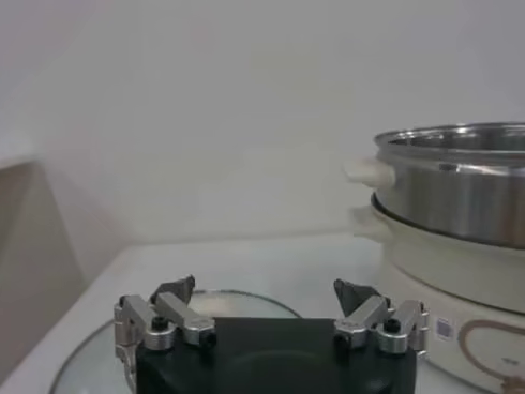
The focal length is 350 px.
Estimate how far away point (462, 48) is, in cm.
64.0
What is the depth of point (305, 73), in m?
0.658
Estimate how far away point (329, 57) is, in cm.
65.0
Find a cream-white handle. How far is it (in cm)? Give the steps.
Position in the image: (369, 171)
Edge pixels: (344, 172), (394, 172)
Apparent span = 394 - 344 = 50 px
Real span ≈ 4.8 cm
Distance = focal length * real span / apparent span = 350 * 4.8 / 50 = 33.6 cm
